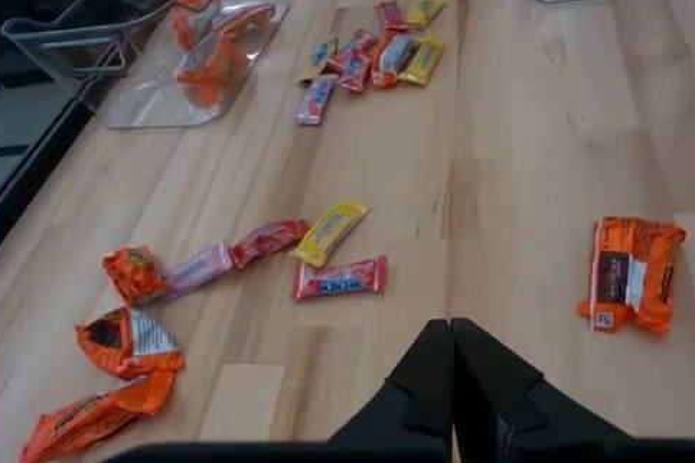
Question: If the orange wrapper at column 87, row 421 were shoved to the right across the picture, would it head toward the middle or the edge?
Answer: the middle

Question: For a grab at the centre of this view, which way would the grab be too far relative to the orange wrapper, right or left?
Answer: right

